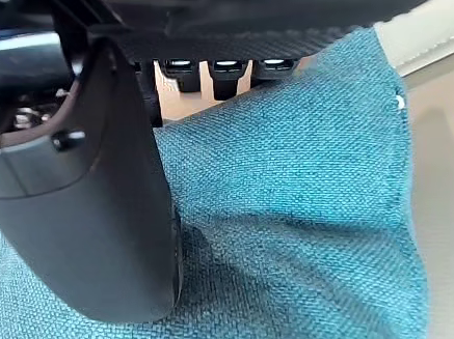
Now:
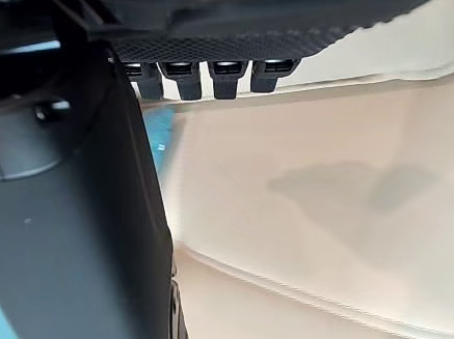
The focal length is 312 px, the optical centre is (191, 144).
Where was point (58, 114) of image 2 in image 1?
on the gripper
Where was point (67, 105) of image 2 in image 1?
on the gripper
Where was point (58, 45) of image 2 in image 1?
on the gripper
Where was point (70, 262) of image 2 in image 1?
moved
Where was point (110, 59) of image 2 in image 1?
on the gripper
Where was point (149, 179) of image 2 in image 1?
on the gripper
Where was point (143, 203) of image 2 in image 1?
on the gripper
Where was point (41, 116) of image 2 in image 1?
on the gripper
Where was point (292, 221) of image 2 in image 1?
out of view
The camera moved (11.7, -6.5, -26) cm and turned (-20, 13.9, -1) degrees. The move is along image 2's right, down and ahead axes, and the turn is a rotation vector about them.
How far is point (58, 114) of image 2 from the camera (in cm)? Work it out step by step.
Match in image 1: it moves with the camera, so can't triangulate
Estimated depth ≈ 4.4 cm
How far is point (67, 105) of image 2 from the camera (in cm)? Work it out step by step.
Match in image 1: it moves with the camera, so can't triangulate
Estimated depth ≈ 4.5 cm
